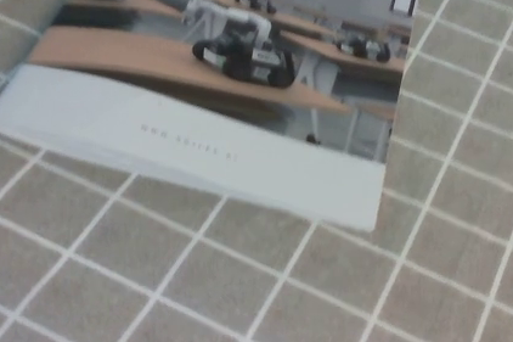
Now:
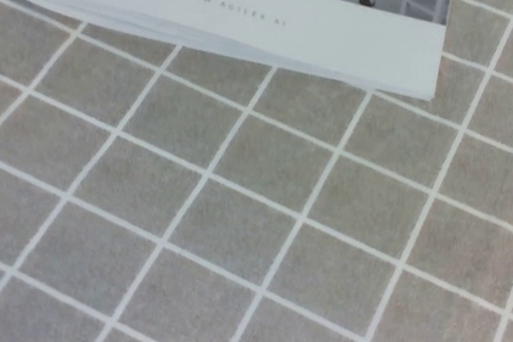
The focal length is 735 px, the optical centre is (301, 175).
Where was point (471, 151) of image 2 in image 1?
[409, 282]
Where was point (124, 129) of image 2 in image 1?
[76, 251]
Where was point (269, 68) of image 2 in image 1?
[220, 198]
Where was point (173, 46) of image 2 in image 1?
[128, 174]
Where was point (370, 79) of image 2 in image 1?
[315, 211]
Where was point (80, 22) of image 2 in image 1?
[40, 149]
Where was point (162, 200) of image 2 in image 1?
[107, 323]
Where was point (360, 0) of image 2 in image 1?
[307, 139]
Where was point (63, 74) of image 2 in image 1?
[19, 198]
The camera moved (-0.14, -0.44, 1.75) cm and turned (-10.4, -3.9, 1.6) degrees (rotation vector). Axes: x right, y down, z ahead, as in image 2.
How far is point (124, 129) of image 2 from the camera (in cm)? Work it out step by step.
Same point in image 1: (76, 251)
Lens distortion: small
Corrected for the turn = (76, 251) rotated by (10.4, 3.9, -1.6) degrees = (131, 122)
Disparity in x = 131 - 124 = 7 px, too small to triangulate
Estimated depth ≈ 34.6 cm
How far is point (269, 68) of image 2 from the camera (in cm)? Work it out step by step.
Same point in image 1: (220, 198)
Lens distortion: small
Corrected for the turn = (220, 198) rotated by (10.4, 3.9, -1.6) degrees = (269, 66)
Disparity in y = 66 - 68 = -2 px, too small to triangulate
Estimated depth ≈ 36.7 cm
